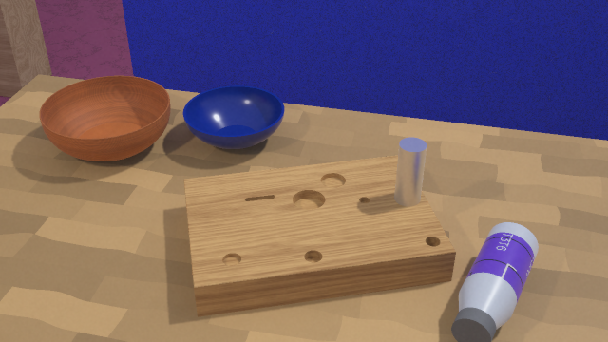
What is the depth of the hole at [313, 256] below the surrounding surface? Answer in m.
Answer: 0.008 m
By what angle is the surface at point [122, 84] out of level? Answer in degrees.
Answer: 84 degrees
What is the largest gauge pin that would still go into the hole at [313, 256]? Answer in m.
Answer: 0.015 m
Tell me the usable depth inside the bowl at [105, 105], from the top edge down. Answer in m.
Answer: 0.044 m
